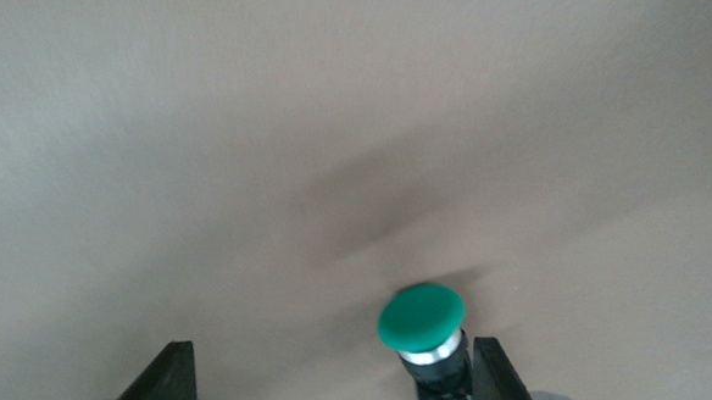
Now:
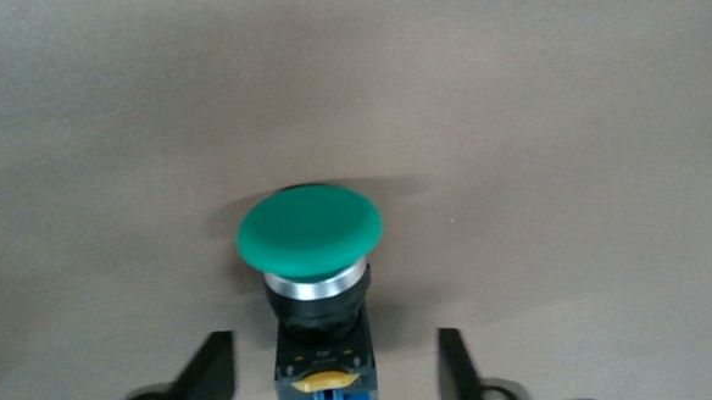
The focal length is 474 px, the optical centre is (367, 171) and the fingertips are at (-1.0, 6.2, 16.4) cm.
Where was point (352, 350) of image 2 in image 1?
[465, 390]
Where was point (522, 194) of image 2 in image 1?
[558, 258]
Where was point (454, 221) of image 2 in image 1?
[514, 288]
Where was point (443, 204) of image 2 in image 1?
[502, 278]
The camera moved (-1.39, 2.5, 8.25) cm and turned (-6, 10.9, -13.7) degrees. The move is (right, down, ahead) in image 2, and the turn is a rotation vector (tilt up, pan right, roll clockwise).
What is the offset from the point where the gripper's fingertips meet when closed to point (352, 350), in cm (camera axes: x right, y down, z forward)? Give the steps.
In image 1: (465, 390)
Lens distortion: small
Corrected for the turn = (465, 390) rotated by (6, -10.9, 13.7) degrees = (326, 336)
Disparity in x = 326 - 352 = -26 px
Pixels from centre = 326 - 367 = -41 px
Depth = (focal length · move right - pixels from centre · move ahead) / disparity = (474 · (-1.39) - (-41) · 8.25) / (-26) = (-658.86 - (-338.25)) / (-26) = -320.61 / (-26) = 12.3 cm
Right of the camera = (x - centre x) · depth / focal length = (352 - 367) · 12.3 / 474 = -0.4 cm
Down from the camera = (y - centre y) · depth / focal length = (350 - 171) · 12.3 / 474 = 4.6 cm
From the fingertips = (right, down, depth) - fingertips = (-0.4, 4.6, 12.3) - (-1.0, 6.2, 16.4) = (0.6, -1.6, -4.1) cm
Between the fingers? no
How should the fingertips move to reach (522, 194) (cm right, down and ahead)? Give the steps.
In image 1: (558, 258)
Lens distortion: small
Corrected for the turn = (558, 258) rotated by (6, -10.9, 13.7) degrees = (440, 234)
Disparity in x = 440 - 522 = -82 px
Pixels from centre = 440 - 367 = 73 px
Depth = (focal length · move right - pixels from centre · move ahead) / disparity = (474 · (-1.39) - 73 · 8.25) / (-82) = (-658.86 - 602.25) / (-82) = -1261.11 / (-82) = 15.4 cm
Right of the camera = (x - centre x) · depth / focal length = (522 - 367) · 15.4 / 474 = 5.0 cm
Down from the camera = (y - centre y) · depth / focal length = (194 - 171) · 15.4 / 474 = 0.7 cm
From the fingertips = (right, down, depth) - fingertips = (5.0, 0.7, 15.4) - (-1.0, 6.2, 16.4) = (6.0, -5.5, -1.0) cm
Between the fingers? no
